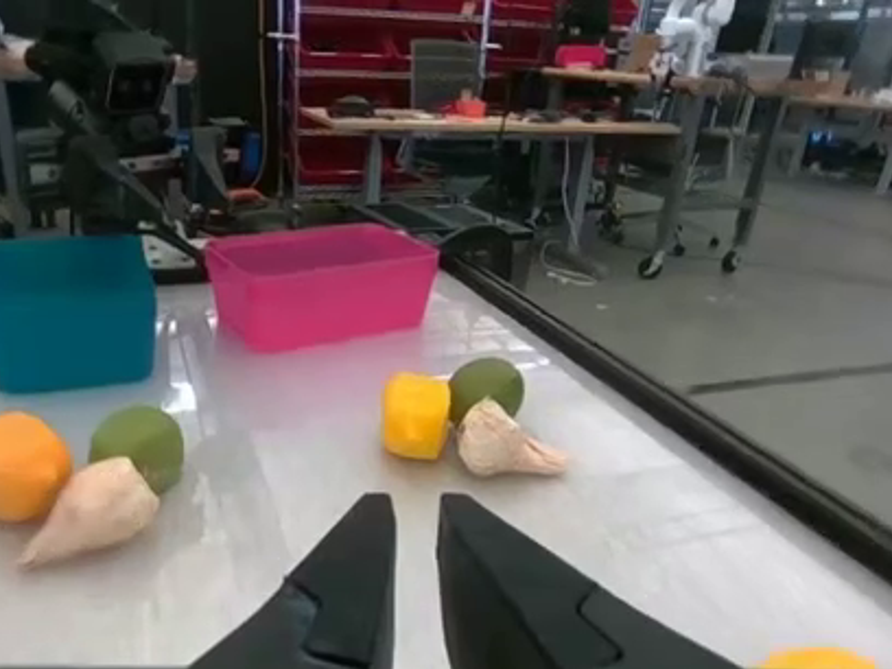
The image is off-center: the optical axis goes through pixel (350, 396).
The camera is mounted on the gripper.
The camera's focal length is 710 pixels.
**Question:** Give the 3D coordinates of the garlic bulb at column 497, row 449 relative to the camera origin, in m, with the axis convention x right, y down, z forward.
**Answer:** (0.083, 0.030, 0.410)

